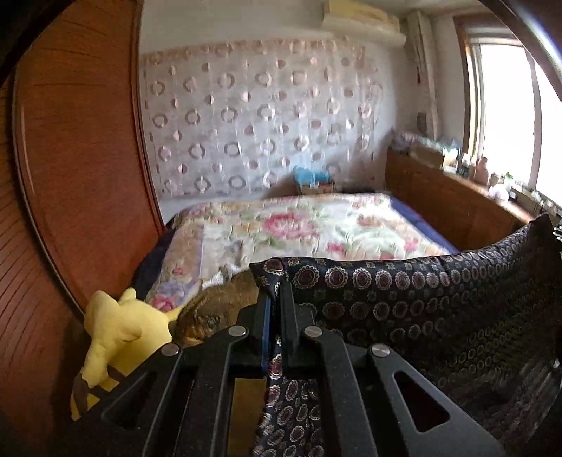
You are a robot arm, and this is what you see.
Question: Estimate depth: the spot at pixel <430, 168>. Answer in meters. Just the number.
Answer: 1.36

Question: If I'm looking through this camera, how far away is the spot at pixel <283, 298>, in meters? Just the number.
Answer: 0.10

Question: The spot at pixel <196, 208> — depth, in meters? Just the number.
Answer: 1.19

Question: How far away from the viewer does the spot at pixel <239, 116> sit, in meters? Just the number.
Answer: 1.58

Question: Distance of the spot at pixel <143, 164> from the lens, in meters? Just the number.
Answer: 0.84

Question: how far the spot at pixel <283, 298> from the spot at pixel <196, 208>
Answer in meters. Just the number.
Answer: 1.20

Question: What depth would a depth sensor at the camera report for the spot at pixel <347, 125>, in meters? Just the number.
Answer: 1.70

